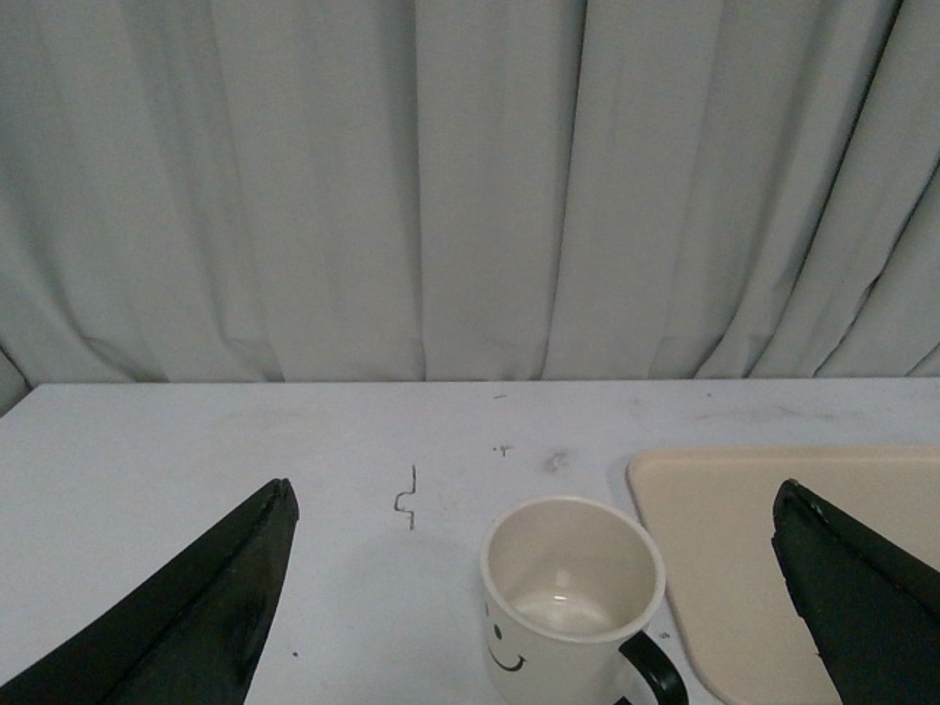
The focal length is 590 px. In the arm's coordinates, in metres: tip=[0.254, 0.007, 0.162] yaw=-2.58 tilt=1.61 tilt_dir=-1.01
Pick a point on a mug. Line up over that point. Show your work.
Mug: at (573, 572)
Spot straight below the gripper: below the picture
Offset right in the picture: about 0.064 m
Offset up in the picture: about 0.186 m
Picture right, in the arm's axes = (cos(yaw), sin(yaw)) = (cos(-2.58), sin(-2.58)) = (-0.846, -0.533)
Picture up, in the arm's axes = (-sin(yaw), cos(yaw)) = (0.533, -0.846)
Move = offset right * picture right + offset up * picture up = 0.064 * (-0.846, -0.533) + 0.186 * (0.533, -0.846) = (0.045, -0.191) m
Target = tip + move = (0.254, 0.007) + (0.045, -0.191) = (0.299, -0.184) m
Distance to move = sqrt(0.045^2 + (-0.191)^2) = 0.196 m
Lined up before moving (within 0.02 m)? 0.196 >= 0.02, so no
